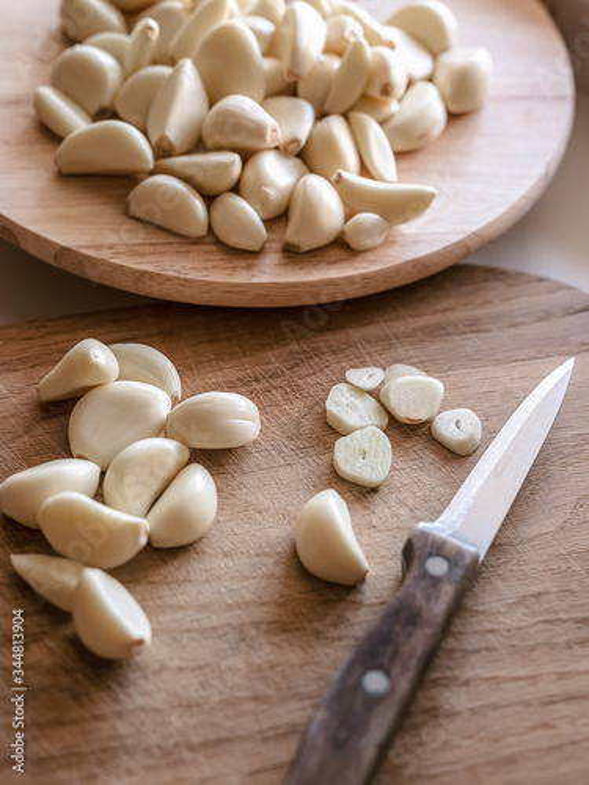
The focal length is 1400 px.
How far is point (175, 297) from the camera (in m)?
0.452
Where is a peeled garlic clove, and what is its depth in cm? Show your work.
Position in the image: (91, 531)
Endpoints: (40, 512), (142, 547)
Size in the image = sqrt((142 - 40)**2 + (547 - 512)**2) = 108 px
True size ~ 2.9 cm
Distance from the camera = focal length * true size / size in the image = 1400 * 2.9 / 108 = 37.6 cm
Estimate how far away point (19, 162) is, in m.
0.478
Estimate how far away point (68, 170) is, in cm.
47.3
